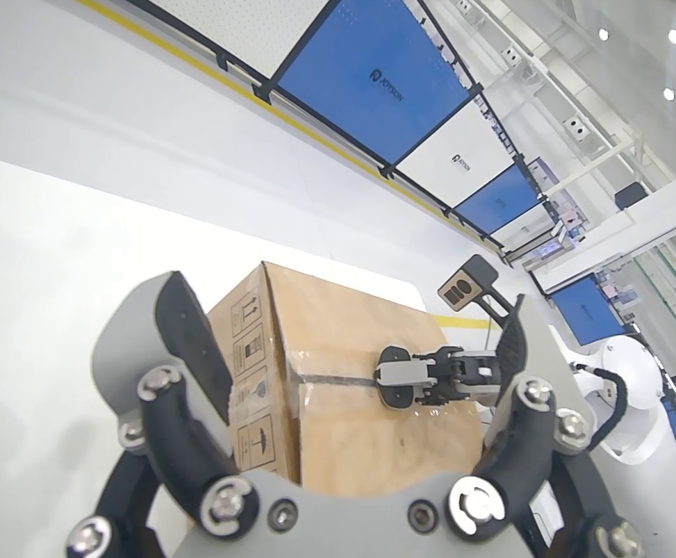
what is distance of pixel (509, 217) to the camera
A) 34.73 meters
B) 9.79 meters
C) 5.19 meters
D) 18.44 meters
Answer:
C
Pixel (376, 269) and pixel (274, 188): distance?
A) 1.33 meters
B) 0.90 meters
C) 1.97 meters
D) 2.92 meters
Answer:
B
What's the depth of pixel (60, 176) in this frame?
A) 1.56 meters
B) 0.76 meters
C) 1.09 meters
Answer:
C
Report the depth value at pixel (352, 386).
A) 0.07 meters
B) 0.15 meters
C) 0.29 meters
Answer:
C
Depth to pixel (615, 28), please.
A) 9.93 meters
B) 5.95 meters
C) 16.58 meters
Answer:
B
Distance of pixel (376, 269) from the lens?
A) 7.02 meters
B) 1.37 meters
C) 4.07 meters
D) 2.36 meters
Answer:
D
